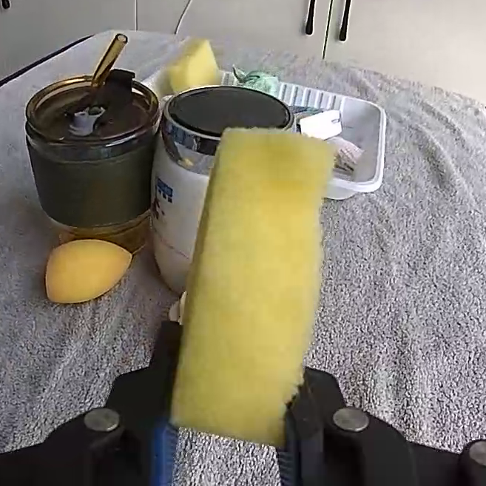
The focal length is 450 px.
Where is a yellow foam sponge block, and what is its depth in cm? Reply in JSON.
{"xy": [254, 276], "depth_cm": 8.5}
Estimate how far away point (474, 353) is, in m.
0.258
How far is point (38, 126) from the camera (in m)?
0.250
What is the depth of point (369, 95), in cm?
59.7
